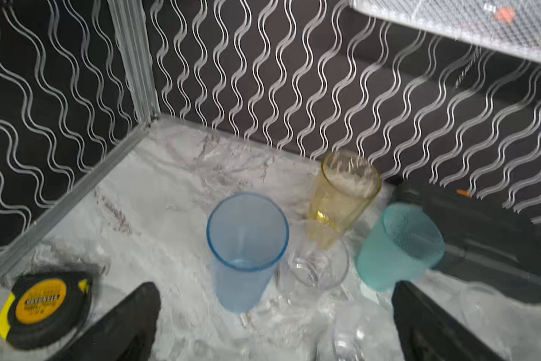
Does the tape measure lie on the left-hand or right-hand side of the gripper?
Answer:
Left
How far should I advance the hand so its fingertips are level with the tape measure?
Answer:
10.3 cm
